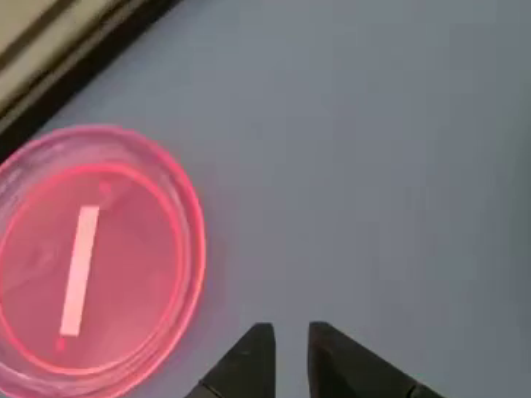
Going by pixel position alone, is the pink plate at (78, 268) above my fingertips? Yep
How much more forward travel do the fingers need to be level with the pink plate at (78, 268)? 0.155 meters
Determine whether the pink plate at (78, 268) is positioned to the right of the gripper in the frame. Nope
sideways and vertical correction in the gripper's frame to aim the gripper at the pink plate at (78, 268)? 0.105 meters to the left / 0.037 meters down
